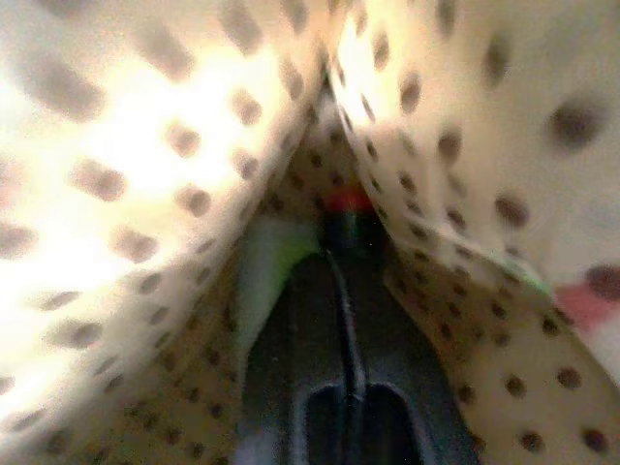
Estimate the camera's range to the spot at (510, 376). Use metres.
Around 0.076 m.
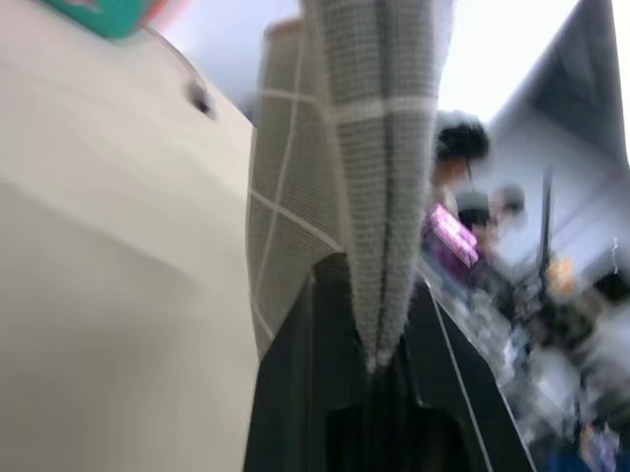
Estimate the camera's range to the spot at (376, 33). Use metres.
Around 0.061 m.
